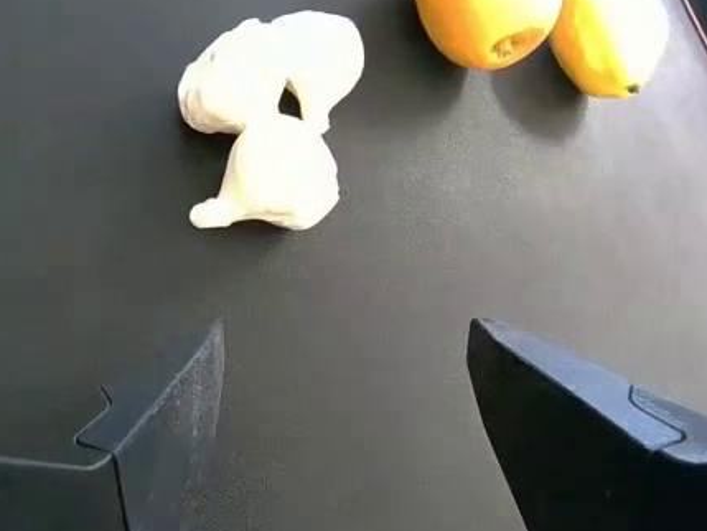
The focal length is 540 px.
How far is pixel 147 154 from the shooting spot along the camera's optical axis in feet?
0.49

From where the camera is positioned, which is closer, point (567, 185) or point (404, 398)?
point (404, 398)

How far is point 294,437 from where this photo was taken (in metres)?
0.15

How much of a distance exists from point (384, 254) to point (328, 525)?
0.281 feet

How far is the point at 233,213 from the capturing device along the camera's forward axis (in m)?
0.14

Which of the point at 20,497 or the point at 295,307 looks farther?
the point at 295,307

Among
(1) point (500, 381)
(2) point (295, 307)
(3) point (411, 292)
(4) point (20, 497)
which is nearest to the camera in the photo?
(4) point (20, 497)

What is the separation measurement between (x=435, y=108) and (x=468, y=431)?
0.426ft

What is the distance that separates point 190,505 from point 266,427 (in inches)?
2.35

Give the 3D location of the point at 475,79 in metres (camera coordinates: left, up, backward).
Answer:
(-0.055, 0.085, -0.250)

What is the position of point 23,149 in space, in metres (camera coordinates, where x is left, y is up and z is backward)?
(0.086, 0.030, -0.132)

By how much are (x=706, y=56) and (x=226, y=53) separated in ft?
1.35

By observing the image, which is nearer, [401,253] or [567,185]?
[401,253]

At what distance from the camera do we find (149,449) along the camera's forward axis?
0.07m

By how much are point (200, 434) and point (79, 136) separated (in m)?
0.10

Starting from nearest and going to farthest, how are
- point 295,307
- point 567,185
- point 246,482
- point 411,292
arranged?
point 246,482 < point 295,307 < point 411,292 < point 567,185

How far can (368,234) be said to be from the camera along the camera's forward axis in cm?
18.4

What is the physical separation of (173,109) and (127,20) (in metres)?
0.03

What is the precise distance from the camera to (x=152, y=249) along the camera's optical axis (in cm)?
14.2

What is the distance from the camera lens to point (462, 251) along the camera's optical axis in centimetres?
20.6

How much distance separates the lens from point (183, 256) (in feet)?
0.48

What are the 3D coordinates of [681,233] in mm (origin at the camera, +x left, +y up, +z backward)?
(-174, 17, -299)

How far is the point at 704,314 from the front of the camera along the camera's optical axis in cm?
28.4
